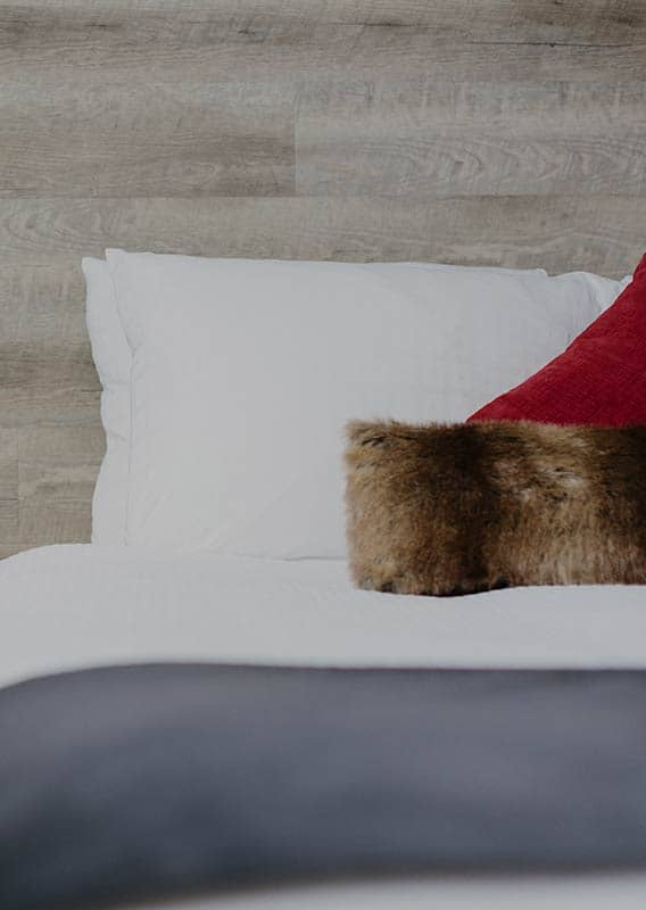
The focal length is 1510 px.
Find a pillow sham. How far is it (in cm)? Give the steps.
Position in the image: (303, 382)
Endpoints: (130, 441), (616, 282)
Size in pixels = √((616 - 130)² + (441 - 282)²) = 511 px
Physical size ≈ 72.0 cm
Distance = focal length · physical size / size in pixels = 1510 · 72.0 / 511 = 212.8 cm
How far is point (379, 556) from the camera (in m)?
1.788
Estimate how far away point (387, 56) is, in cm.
244.7
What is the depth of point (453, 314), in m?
2.183
